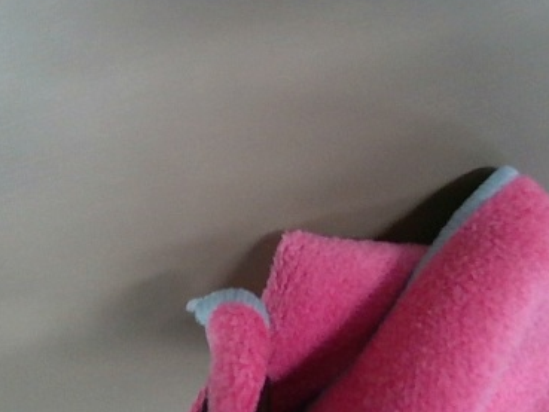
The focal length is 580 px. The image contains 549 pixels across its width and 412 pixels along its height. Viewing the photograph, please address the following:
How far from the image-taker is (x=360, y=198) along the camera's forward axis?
173 millimetres

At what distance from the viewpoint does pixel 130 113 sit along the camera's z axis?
0.152 meters

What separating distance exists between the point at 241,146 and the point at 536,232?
0.279ft

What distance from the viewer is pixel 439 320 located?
150 mm

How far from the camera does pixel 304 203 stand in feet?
0.560

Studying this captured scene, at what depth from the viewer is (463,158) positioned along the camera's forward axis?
173 mm

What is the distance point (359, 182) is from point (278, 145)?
0.089ft

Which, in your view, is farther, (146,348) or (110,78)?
(146,348)

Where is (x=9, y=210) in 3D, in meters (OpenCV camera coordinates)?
(-0.072, 0.001, 0.158)

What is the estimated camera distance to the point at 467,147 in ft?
0.562

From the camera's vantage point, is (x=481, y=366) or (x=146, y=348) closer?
(x=481, y=366)

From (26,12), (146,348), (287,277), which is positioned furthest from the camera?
(146,348)

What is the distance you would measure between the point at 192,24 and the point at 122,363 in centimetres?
10.7

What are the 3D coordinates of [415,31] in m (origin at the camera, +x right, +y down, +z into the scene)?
(0.038, -0.047, 0.155)

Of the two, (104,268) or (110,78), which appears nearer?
(110,78)

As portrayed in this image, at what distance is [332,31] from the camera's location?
152 mm

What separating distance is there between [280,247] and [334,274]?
0.056ft

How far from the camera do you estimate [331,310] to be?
6.37 inches

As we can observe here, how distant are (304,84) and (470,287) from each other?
0.070 meters

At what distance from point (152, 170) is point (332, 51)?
0.192 feet

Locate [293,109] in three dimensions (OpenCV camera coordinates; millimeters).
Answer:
(5, -27, 158)

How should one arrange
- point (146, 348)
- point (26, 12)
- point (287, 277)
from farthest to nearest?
point (146, 348) > point (287, 277) > point (26, 12)

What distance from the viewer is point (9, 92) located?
0.476 feet
